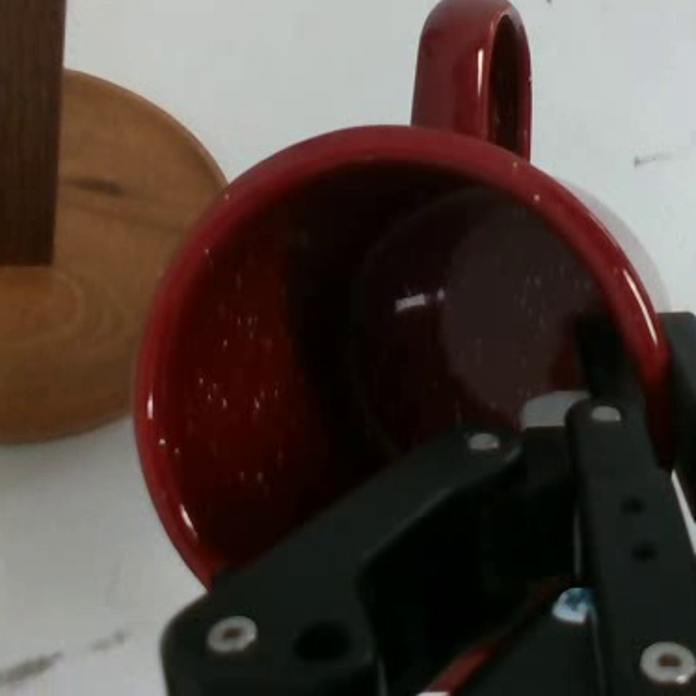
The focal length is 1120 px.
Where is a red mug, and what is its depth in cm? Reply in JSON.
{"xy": [380, 291], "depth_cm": 25.1}
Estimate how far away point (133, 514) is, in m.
0.352
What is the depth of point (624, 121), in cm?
53.0
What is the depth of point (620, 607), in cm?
10.3
